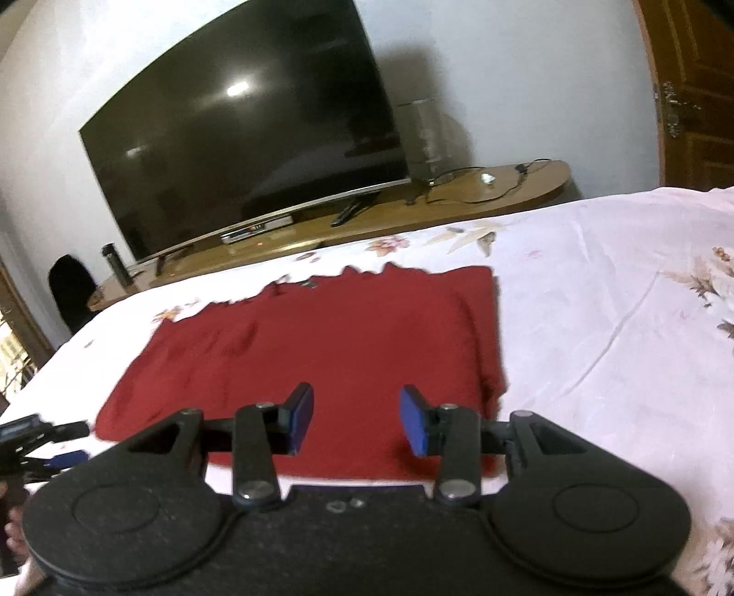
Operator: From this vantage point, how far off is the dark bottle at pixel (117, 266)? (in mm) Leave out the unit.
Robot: 1141
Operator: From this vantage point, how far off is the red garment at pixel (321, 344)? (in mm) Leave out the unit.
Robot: 341
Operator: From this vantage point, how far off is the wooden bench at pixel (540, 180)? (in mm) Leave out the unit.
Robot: 834
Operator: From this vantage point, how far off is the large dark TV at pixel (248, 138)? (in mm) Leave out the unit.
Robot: 881
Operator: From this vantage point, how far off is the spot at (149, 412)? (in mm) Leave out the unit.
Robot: 323
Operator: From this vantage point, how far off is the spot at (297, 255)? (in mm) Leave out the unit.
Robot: 584
